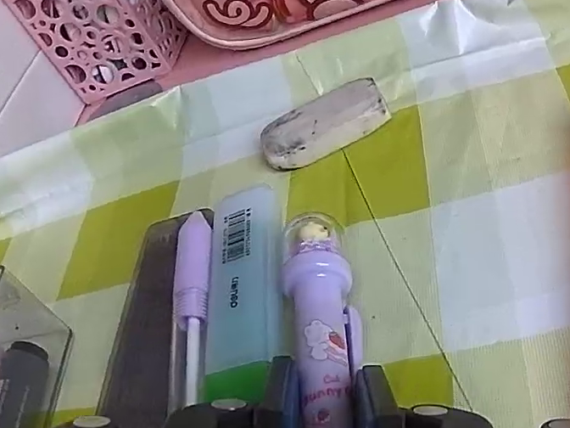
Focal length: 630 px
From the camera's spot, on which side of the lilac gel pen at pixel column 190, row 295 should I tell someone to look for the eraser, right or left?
right
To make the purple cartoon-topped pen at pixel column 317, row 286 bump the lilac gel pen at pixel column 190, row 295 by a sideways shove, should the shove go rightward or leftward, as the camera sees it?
leftward
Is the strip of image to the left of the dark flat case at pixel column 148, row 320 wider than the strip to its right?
no
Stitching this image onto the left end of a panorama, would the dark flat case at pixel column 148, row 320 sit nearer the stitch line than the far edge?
no
